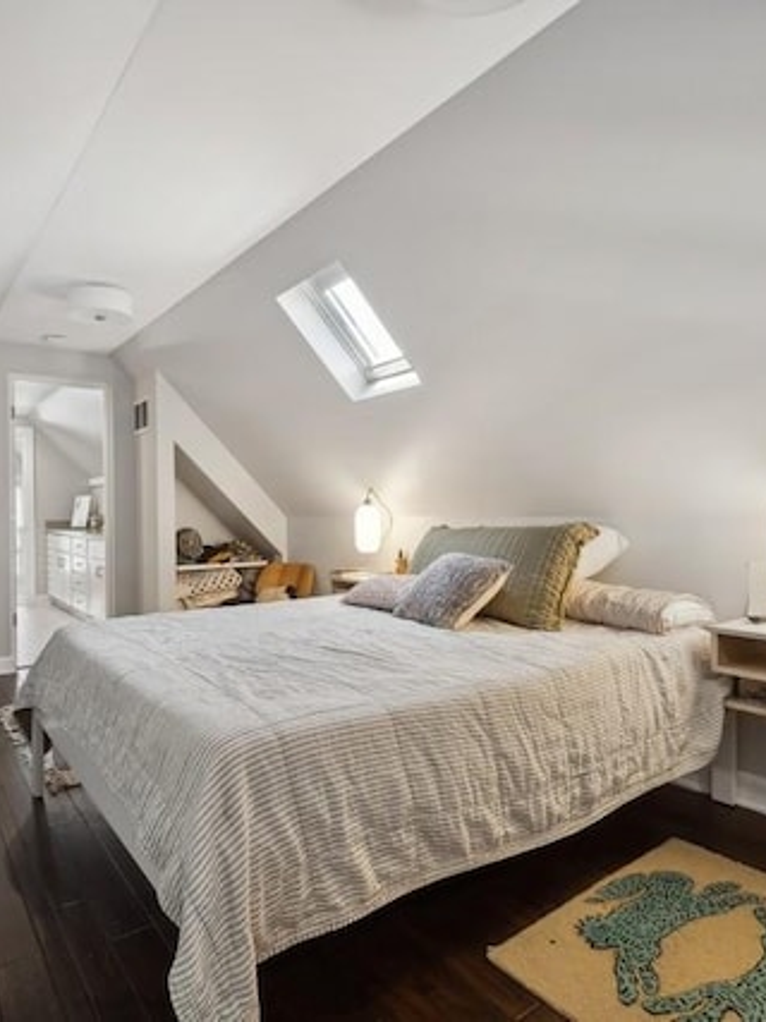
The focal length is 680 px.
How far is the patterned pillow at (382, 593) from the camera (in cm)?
318.2
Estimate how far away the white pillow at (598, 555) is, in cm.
296.2
